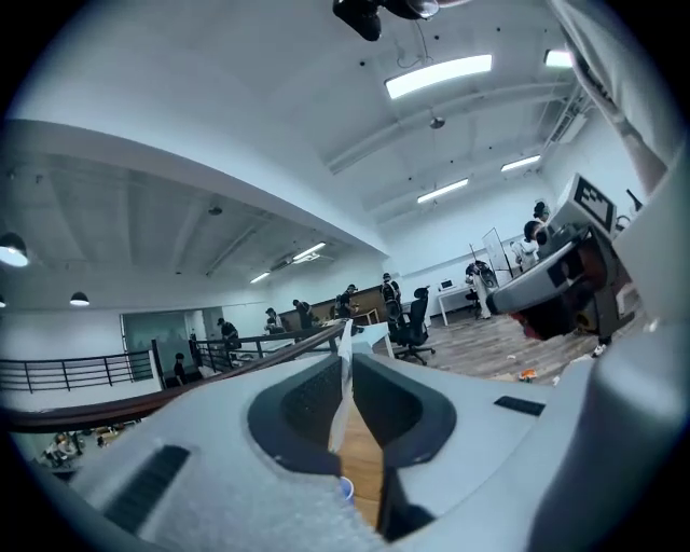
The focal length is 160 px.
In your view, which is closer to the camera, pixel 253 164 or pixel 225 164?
pixel 225 164

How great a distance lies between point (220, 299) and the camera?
5.024m

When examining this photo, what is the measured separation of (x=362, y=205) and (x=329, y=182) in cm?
163.1

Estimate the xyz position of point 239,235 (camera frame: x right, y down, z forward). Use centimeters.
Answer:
(-273.0, -101.2, 371.6)

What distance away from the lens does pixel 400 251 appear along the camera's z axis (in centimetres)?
480.8

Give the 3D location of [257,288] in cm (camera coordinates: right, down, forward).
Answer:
(-363.2, 56.6, 618.7)

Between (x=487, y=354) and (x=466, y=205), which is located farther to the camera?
(x=466, y=205)

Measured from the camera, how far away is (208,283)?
486.2cm

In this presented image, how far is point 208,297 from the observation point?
4741 millimetres

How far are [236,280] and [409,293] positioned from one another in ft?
20.409

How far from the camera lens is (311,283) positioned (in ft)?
19.779

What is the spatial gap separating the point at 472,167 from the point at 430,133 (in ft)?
5.278

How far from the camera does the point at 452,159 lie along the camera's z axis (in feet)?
9.404

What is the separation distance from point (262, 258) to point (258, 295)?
1.749 m

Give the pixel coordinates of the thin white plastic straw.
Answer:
(345, 377)

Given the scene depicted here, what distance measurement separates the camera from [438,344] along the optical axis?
2.579 metres

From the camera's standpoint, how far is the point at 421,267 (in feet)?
14.955

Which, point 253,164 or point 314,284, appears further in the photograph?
point 314,284
